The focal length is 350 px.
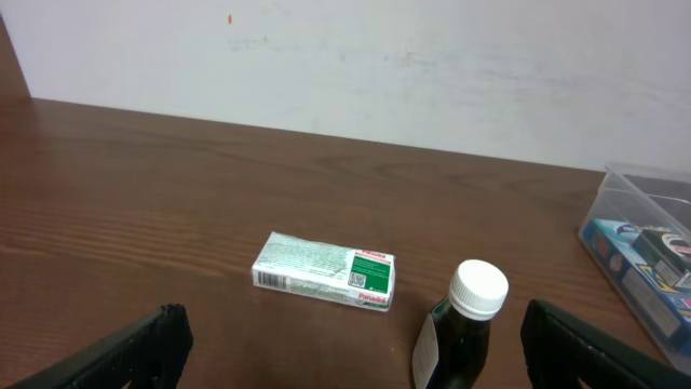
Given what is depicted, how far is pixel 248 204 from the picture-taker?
422mm

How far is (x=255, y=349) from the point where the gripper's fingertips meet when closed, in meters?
0.200

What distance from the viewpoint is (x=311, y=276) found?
30.0 centimetres

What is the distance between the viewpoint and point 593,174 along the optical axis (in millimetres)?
618

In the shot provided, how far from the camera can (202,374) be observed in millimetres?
242

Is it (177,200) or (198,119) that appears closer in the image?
(177,200)

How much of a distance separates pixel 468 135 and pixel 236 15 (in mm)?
421

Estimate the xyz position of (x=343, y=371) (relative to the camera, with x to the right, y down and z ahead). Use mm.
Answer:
(-4, 129, 257)

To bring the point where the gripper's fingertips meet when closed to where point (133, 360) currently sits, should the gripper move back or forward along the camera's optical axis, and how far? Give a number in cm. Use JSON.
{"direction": "back", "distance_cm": 2.4}

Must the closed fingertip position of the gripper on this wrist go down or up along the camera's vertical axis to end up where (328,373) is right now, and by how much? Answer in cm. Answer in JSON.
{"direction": "down", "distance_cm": 9.6}

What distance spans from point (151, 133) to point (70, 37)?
0.207m

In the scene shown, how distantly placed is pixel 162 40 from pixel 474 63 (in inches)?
19.50

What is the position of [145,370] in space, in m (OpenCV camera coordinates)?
(-0.045, 0.039, 0.077)

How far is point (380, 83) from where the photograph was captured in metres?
0.570

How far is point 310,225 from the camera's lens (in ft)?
1.320

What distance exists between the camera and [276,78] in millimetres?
576

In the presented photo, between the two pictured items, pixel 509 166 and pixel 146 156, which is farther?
pixel 509 166

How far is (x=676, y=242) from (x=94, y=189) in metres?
0.604

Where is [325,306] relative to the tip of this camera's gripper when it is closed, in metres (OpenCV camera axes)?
(-0.019, 0.063, 0.210)

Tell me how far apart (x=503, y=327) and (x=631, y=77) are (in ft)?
1.602

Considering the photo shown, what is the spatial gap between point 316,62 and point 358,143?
150 mm

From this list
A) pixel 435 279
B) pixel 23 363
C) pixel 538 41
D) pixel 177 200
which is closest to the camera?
pixel 23 363

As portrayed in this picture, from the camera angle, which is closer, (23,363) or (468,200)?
(23,363)

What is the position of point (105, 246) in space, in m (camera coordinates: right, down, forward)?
(-0.235, 0.050, 0.335)

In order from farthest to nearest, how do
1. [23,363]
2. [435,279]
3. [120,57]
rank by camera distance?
[120,57] → [435,279] → [23,363]

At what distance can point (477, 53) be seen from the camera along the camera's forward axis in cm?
53.7

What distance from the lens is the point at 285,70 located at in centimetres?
56.8
